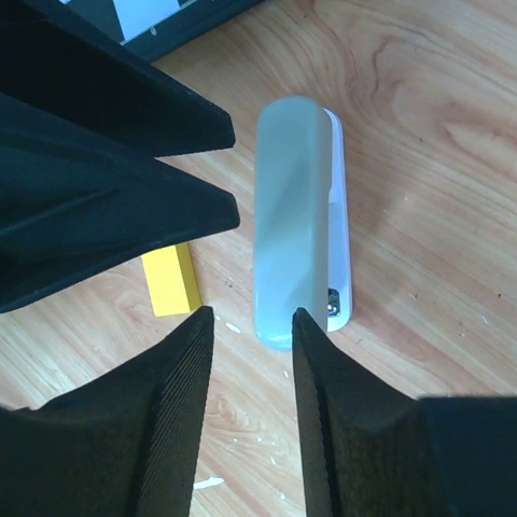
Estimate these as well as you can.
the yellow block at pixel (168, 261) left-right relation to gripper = Left
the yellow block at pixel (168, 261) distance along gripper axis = 3 in
